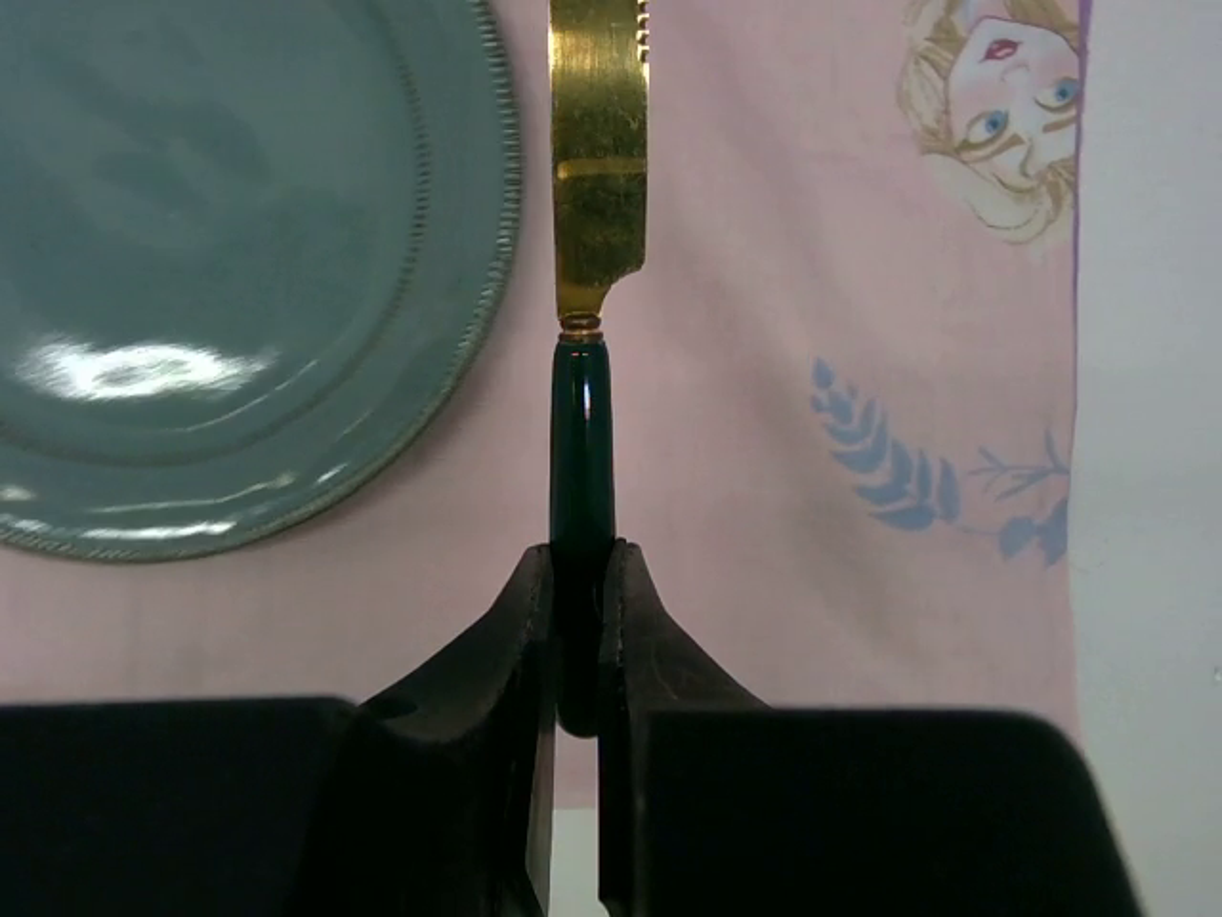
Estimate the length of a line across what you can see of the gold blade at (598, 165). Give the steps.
True size ≈ 1.4 cm
Edge pixels: (552, 165), (646, 165)
Size in pixels = 646 - 552 = 94 px
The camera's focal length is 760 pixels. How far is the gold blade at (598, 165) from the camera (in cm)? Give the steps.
Distance = focal length * true size / size in pixels = 760 * 1.4 / 94 = 11.3 cm
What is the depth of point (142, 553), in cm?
21.1
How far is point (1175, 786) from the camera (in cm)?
26.0
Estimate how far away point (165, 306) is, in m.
0.210
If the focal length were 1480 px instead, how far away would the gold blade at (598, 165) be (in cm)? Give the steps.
Distance = focal length * true size / size in pixels = 1480 * 1.4 / 94 = 22.0 cm
